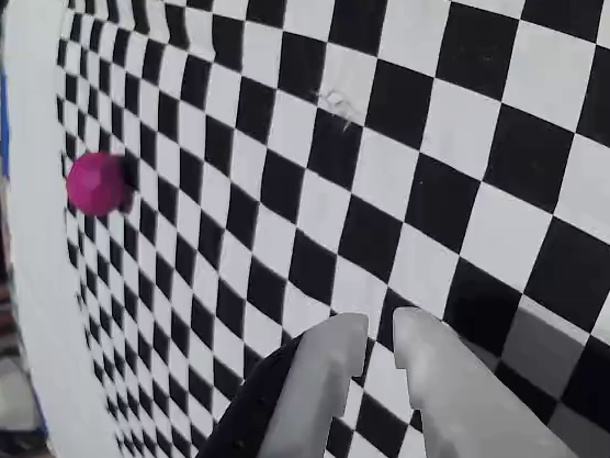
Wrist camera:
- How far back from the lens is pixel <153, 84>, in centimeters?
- About 25.5 cm from the camera.
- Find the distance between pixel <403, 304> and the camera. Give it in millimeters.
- The depth is 167 mm.
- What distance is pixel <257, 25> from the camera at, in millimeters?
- It's 191 mm away.
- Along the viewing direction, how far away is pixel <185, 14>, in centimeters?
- Maybe 22.0 cm.
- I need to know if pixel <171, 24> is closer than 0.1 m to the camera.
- no
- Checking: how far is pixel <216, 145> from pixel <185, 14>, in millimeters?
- Roughly 55 mm.
